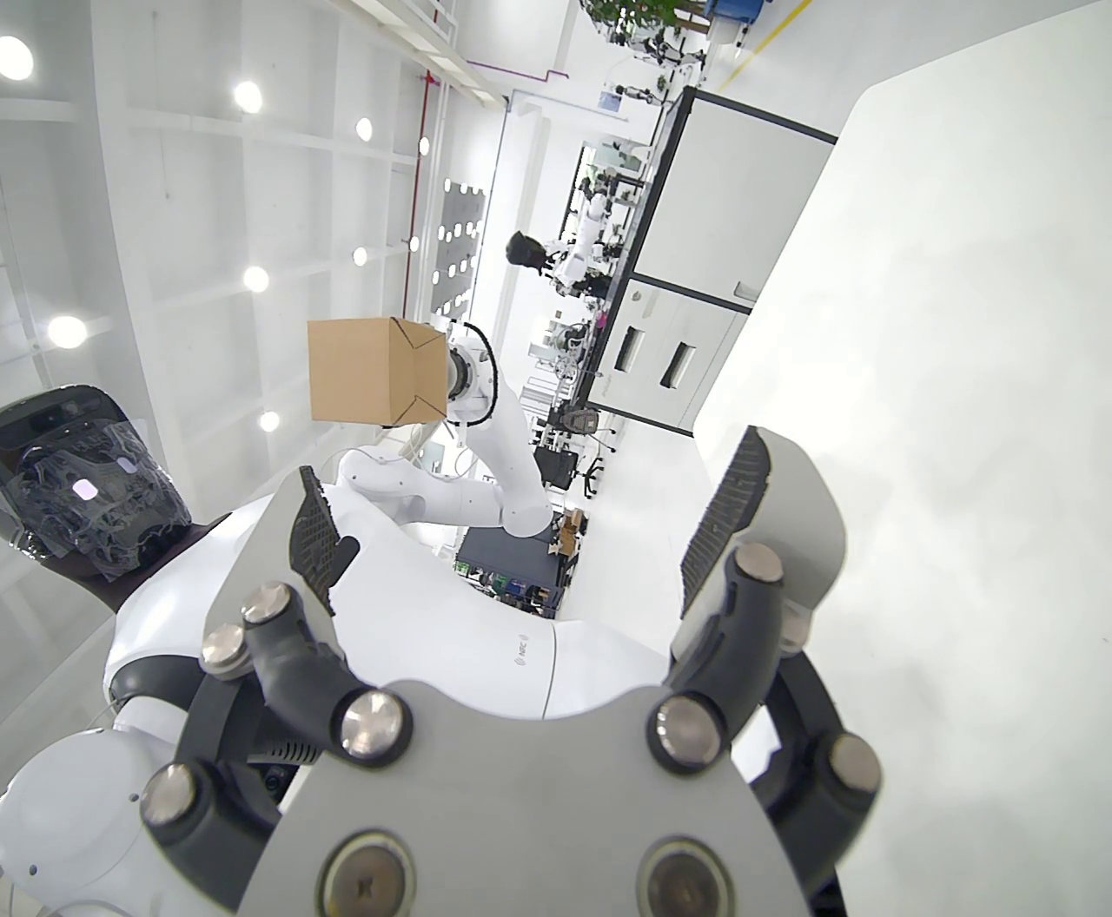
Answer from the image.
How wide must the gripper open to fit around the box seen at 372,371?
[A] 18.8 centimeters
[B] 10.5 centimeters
[B]
